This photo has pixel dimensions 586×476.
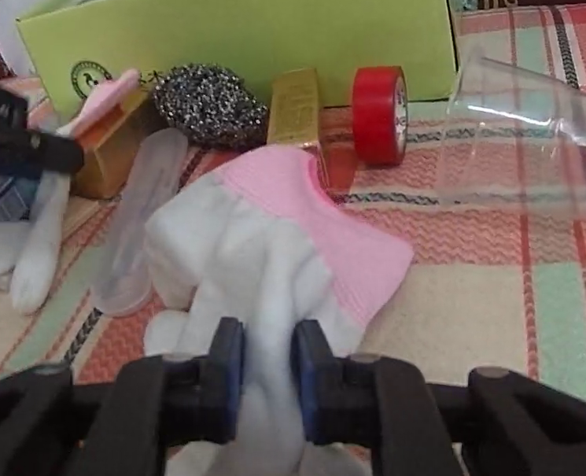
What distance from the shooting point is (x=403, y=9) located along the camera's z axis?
10.96 inches

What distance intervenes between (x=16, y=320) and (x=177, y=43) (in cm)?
18.4

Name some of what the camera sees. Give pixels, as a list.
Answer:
- clear plastic cup (554, 143)
- clear tube (137, 219)

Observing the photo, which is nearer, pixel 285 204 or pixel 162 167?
pixel 285 204

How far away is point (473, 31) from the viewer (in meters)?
0.369

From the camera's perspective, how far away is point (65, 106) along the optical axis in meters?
0.386

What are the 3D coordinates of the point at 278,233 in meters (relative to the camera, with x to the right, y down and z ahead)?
(-0.004, -0.001, 0.159)

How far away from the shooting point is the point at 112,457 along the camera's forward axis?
0.217 ft

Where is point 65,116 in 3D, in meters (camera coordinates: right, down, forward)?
(-0.163, -0.086, 0.392)

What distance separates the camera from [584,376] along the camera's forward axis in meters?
0.168

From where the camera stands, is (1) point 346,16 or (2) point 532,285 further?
(1) point 346,16

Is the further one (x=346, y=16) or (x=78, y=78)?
(x=78, y=78)

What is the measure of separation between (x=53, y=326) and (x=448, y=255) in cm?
16.9

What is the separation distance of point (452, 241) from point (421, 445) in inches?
6.63

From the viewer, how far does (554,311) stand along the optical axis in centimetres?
19.1

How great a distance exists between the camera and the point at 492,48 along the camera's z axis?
0.343 m

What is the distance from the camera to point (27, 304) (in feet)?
0.809

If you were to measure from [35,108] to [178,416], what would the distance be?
43.7 centimetres
